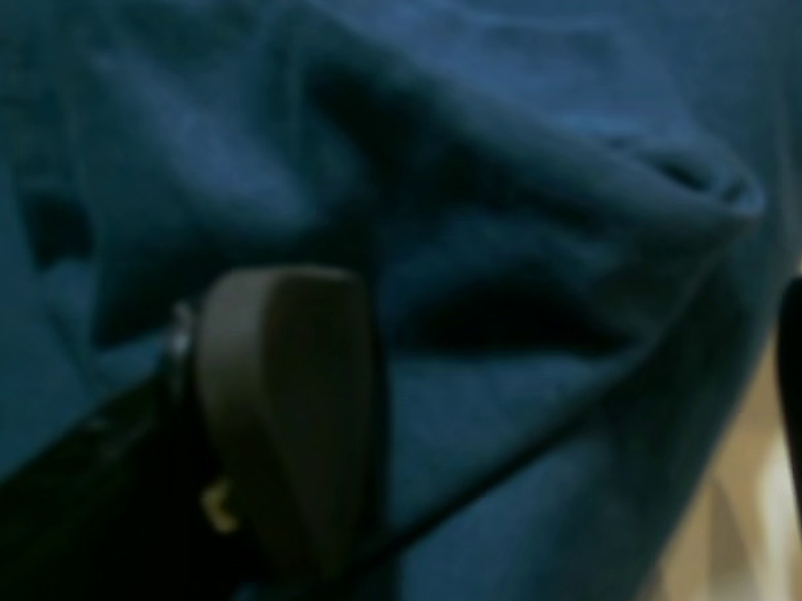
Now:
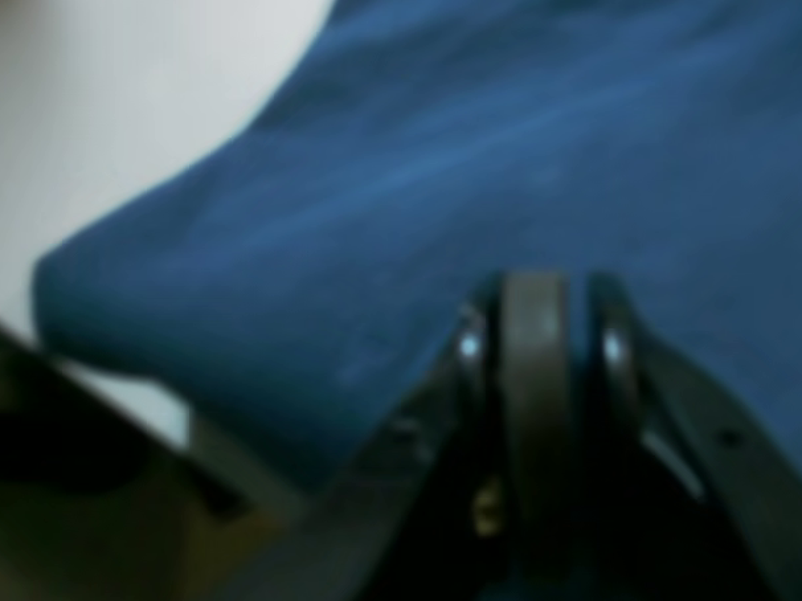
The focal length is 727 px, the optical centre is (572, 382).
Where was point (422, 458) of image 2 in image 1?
on the gripper
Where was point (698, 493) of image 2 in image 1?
on the gripper
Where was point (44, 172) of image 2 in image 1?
out of view
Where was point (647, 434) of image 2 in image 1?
on the gripper
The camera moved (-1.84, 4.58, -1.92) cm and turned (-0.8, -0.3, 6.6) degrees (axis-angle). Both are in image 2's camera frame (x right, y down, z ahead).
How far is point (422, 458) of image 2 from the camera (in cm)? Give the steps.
In image 1: it moves with the camera, so can't triangulate
Estimated depth ~ 8.1 cm
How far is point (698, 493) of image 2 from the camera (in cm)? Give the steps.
In image 1: it moves with the camera, so can't triangulate
Estimated depth ~ 7.7 cm
